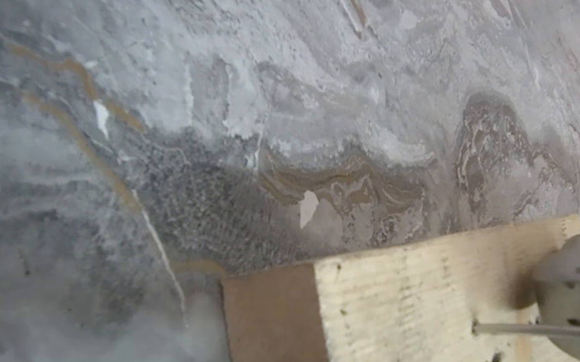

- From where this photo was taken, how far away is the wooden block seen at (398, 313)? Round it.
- 0.10 meters
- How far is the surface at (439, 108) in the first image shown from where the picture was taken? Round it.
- 0.21 meters
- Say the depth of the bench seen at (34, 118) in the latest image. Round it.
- 0.10 meters
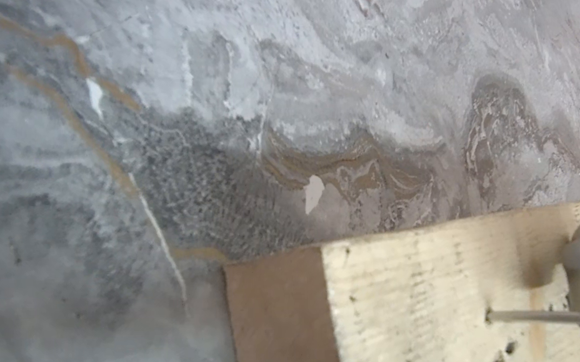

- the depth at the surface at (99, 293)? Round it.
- 0.09 meters
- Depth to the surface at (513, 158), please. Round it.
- 0.23 meters
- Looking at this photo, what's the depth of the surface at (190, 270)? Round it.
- 0.10 meters
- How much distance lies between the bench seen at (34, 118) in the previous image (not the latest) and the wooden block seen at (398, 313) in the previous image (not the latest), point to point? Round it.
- 0.09 meters
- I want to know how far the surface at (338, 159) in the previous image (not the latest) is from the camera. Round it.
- 0.15 meters
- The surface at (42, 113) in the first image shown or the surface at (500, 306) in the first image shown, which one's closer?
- the surface at (42, 113) in the first image shown
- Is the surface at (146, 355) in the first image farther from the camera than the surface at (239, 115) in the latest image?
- no
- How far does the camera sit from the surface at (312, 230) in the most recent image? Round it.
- 0.13 meters
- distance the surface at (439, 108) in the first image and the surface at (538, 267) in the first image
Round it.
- 0.09 meters
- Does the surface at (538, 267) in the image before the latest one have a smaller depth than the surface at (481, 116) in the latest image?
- yes
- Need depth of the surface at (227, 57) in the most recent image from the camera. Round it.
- 0.12 meters
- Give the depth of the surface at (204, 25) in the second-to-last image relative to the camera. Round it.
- 0.13 meters
